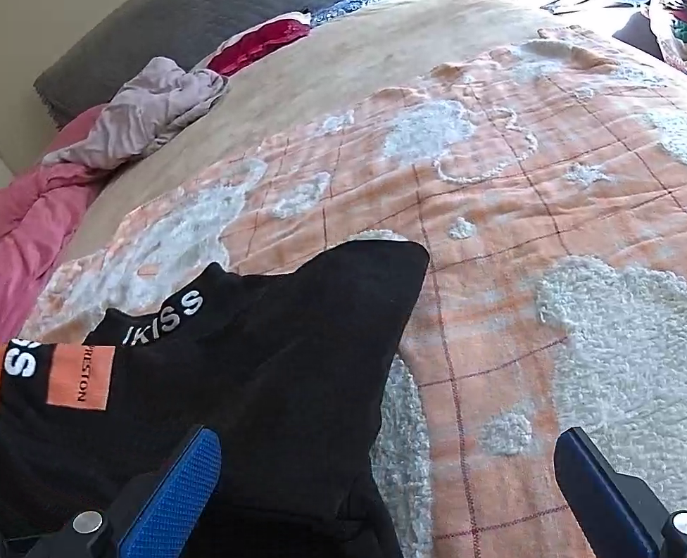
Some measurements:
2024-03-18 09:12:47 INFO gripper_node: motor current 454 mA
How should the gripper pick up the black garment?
Pinch the fabric gently and lift slowly
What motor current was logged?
454 mA
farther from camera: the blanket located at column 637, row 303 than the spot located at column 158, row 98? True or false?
False.
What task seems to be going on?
Handling or folding clothes
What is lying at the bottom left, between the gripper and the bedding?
A black garment with white lettering
